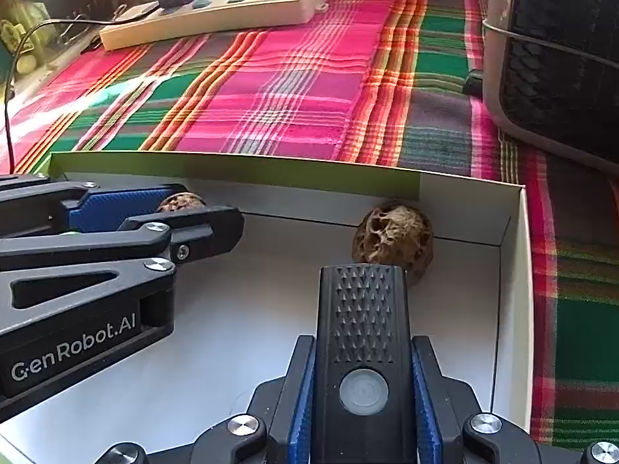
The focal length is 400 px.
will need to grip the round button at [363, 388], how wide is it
Just about 13 millimeters.
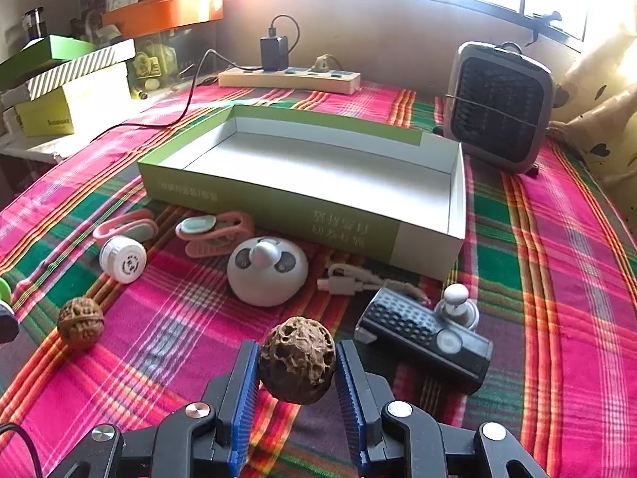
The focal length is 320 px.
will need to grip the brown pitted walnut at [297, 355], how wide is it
Just about 27 millimeters.
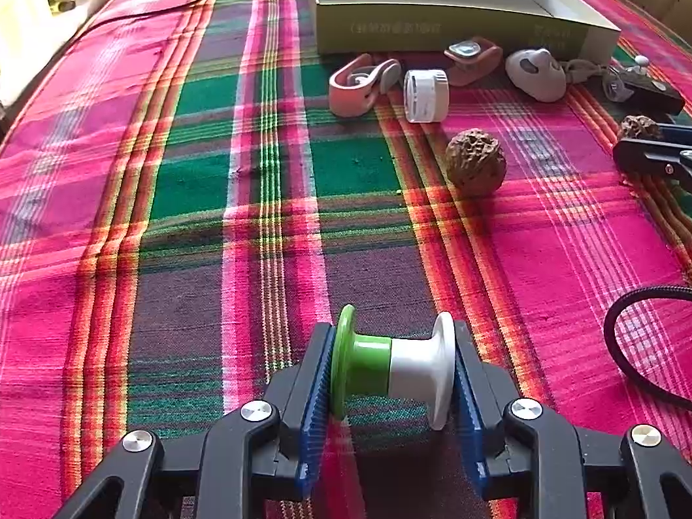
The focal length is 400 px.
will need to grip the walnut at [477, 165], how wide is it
Just about 26 millimeters.
